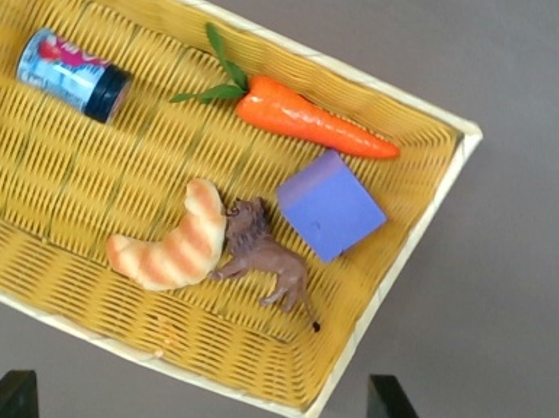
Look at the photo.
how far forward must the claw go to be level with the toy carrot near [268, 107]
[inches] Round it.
Something like 12 inches.
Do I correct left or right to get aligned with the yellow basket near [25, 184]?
That's left.
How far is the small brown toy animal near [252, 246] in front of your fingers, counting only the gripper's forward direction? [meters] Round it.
Close to 0.31 meters.
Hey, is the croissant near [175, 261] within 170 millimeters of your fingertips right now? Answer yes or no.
No
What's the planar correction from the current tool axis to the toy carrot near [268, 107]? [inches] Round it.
It's 1 inch right and 3 inches up in the gripper's frame.
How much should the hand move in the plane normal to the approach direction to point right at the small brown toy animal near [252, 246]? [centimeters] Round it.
It's 2 centimeters right and 3 centimeters down.
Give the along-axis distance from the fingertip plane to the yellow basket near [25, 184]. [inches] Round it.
Something like 14 inches.
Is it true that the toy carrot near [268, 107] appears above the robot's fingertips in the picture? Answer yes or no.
Yes.
